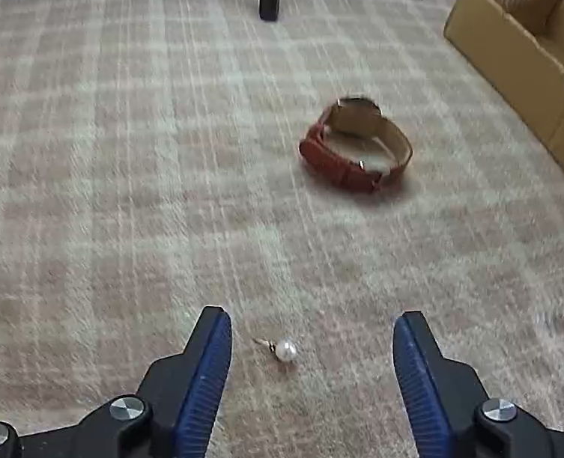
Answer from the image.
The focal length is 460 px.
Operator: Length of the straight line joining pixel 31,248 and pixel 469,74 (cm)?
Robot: 33.8 centimetres
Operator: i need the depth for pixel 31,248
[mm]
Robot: 198 millimetres
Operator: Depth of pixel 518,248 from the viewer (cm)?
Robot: 24.5 centimetres
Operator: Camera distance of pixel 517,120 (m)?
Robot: 0.316 metres
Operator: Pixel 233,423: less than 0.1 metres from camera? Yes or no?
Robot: no
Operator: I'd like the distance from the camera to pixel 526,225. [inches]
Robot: 10.1 inches
